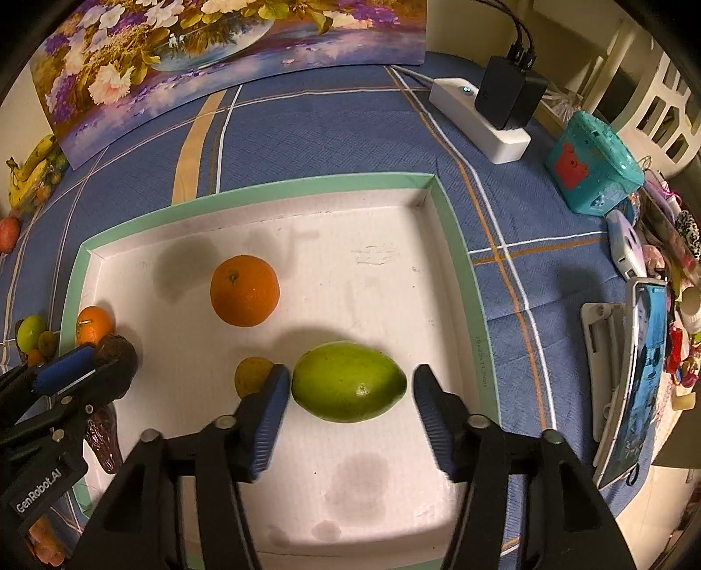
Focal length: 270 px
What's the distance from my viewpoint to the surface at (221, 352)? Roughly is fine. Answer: 14 cm
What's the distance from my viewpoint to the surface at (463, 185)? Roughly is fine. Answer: 18 cm
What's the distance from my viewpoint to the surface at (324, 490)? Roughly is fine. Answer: 12 cm
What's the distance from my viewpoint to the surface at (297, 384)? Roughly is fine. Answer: 11 cm
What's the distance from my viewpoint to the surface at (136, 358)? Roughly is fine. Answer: 13 cm
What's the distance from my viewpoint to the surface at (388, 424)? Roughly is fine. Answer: 13 cm
